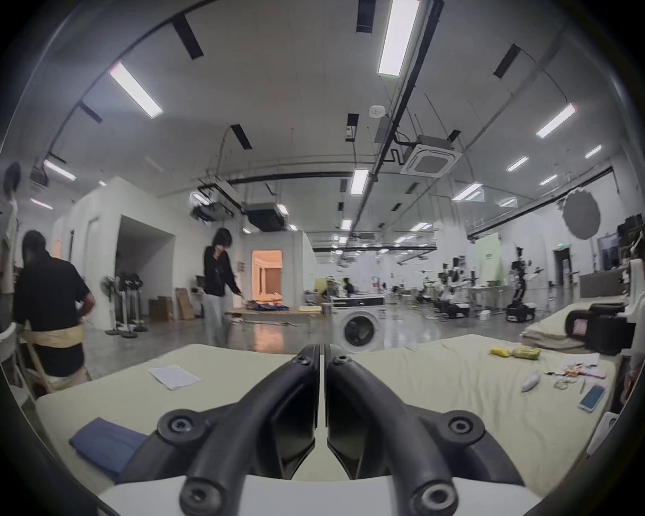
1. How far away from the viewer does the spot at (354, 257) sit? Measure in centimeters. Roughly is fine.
842 cm
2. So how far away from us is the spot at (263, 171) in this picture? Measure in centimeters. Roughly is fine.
659 cm
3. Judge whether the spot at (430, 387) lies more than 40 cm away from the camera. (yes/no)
yes
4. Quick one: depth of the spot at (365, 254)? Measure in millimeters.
8423 mm
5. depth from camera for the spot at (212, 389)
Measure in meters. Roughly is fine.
0.56 m
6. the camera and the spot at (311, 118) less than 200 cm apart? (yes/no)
no
